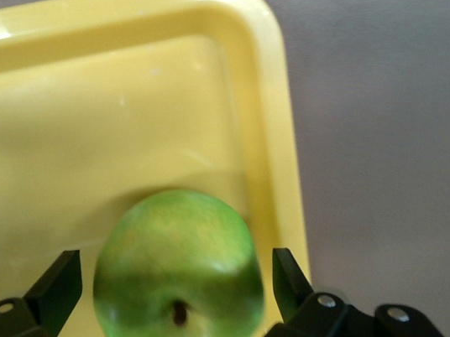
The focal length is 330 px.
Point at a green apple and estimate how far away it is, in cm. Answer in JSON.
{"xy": [178, 270], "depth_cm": 12.9}
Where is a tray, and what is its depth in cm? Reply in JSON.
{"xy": [77, 106], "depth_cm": 17.4}
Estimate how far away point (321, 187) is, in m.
0.202
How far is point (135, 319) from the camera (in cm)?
13.0
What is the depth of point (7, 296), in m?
0.198
